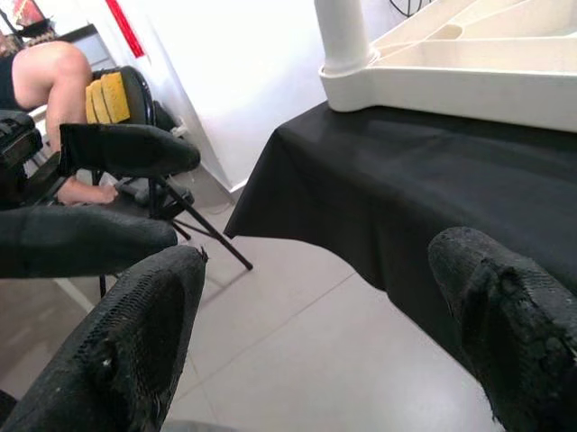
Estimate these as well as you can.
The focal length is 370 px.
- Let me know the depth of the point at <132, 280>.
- 73 millimeters
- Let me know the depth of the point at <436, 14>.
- 345 millimeters
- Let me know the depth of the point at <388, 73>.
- 266 millimeters
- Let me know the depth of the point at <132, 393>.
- 63 millimeters
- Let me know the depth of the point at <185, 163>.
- 196 millimeters
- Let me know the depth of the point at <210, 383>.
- 1004 millimeters
